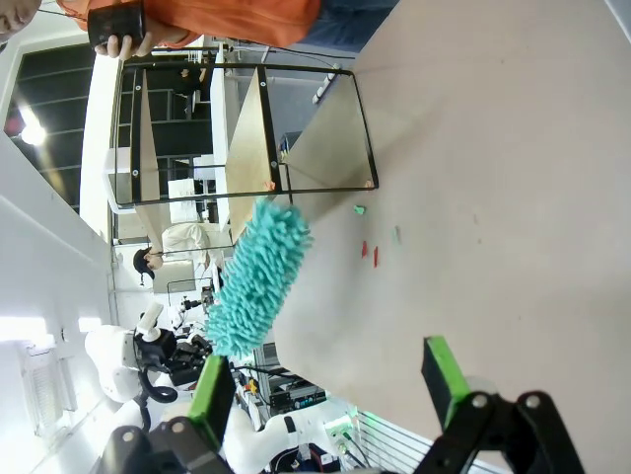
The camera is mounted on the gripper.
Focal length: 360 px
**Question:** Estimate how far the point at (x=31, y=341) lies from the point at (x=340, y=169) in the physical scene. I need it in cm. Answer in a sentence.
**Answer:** A straight line from the point at (x=340, y=169) to the point at (x=31, y=341) would be 306.5 cm long.

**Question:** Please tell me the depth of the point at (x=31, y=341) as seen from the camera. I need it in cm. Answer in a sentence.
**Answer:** The point at (x=31, y=341) lies at roughly 221.2 cm from the camera.

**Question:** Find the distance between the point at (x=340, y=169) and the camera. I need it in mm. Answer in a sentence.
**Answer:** In camera coordinates, the point at (x=340, y=169) has a depth of 619 mm.

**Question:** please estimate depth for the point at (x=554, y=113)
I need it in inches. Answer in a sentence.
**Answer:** The depth of the point at (x=554, y=113) is 9.2 in.

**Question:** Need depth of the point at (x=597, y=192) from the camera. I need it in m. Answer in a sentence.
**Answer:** From the viewpoint of this photo, the point at (x=597, y=192) is 0.210 m away.

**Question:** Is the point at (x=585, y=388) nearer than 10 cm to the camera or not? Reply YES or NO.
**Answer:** NO.

